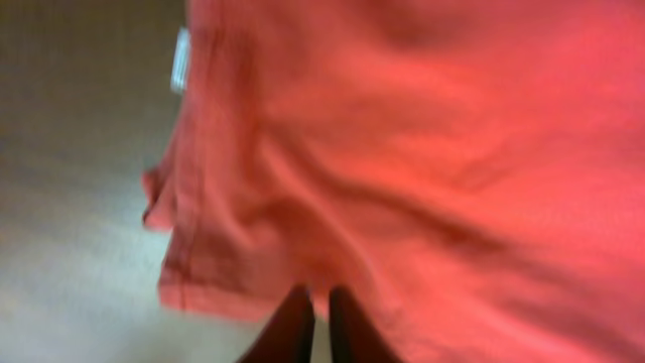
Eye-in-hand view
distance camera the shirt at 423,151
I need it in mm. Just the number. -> 143
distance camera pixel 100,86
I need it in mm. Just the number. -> 237
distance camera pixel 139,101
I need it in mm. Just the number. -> 229
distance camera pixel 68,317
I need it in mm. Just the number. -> 340
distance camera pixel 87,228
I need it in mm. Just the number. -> 288
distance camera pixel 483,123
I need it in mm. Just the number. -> 129
